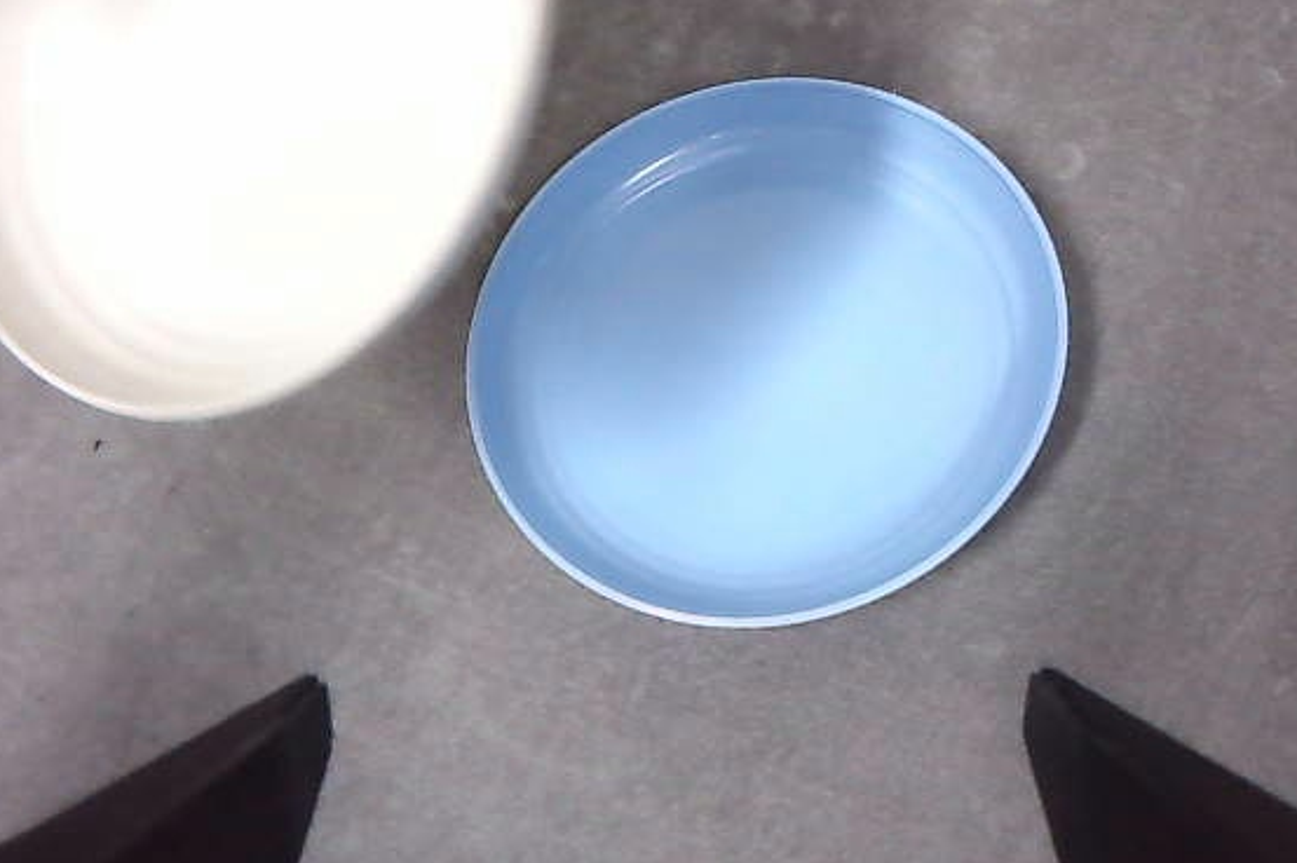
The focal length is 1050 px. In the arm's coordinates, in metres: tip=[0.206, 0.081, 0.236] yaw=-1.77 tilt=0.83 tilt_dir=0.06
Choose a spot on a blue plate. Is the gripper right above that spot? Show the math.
Blue plate: pixel (770, 352)
Spot straight below the gripper: (869, 849)
Error right in the image ~ -0.022 m
Error up in the image ~ 0.163 m
Image right, in the arm's axes = (cos(yaw), sin(yaw)) = (cos(-1.77), sin(-1.77)) = (-0.198, -0.980)
Image up, in the arm's axes = (-sin(yaw), cos(yaw)) = (0.980, -0.198)
Move = error right * image right + error up * image up = -0.022 * (-0.198, -0.980) + 0.163 * (0.980, -0.198) = (0.164, -0.011) m
New position = tip + move = (0.206, 0.081) + (0.164, -0.011) = (0.370, 0.070) m
Distance to move = sqrt(0.164**2 + (-0.011)**2) = 0.164 m
Lined up (within 0.02 m)? 0.164 >= 0.02, so no
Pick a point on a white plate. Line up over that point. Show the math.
White plate: pixel (214, 130)
Spot straight below the gripper: (869, 849)
Error right in the image ~ -0.160 m
Error up in the image ~ 0.184 m
Image right, in the arm's axes = (cos(yaw), sin(yaw)) = (cos(-1.77), sin(-1.77)) = (-0.198, -0.980)
Image up, in the arm's axes = (-sin(yaw), cos(yaw)) = (0.980, -0.198)
Move = error right * image right + error up * image up = -0.160 * (-0.198, -0.980) + 0.184 * (0.980, -0.198) = (0.212, 0.120) m
New position = tip + move = (0.206, 0.081) + (0.212, 0.120) = (0.418, 0.201) m
Distance to move = sqrt(0.212**2 + 0.120**2) = 0.244 m
Lined up before moving (within 0.02 m)? 0.244 >= 0.02, so no
